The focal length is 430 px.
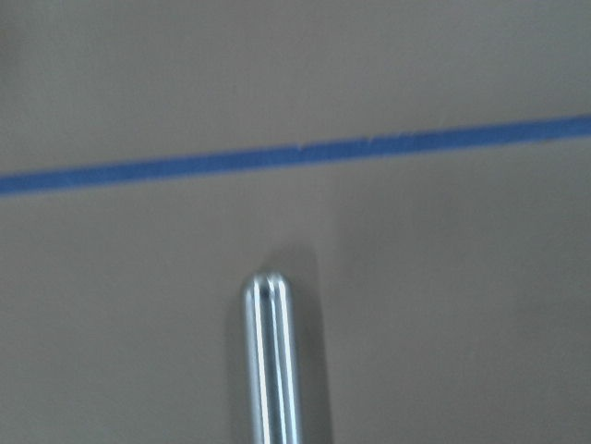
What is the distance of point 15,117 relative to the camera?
20.7 cm

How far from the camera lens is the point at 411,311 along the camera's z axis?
20.0 centimetres

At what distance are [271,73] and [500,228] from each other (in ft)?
0.43

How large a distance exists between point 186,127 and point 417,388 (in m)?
0.16

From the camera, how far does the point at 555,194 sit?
20.0cm

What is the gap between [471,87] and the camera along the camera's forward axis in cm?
20.2

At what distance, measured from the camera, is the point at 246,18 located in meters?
0.20

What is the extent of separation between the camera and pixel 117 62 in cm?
20.6

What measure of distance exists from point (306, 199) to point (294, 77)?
2.29 inches

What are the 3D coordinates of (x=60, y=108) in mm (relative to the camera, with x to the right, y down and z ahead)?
(-113, -56, 206)

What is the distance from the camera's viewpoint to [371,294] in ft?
0.66

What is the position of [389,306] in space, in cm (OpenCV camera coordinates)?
(4.3, 3.8, 20.0)

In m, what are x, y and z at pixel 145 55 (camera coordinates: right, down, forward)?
(-0.072, -0.081, 0.206)

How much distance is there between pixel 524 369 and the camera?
0.651 ft

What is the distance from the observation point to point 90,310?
20.4 centimetres

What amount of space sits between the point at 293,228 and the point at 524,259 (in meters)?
0.11

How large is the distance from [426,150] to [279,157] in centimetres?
6.9

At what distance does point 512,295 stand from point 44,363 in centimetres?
22.3
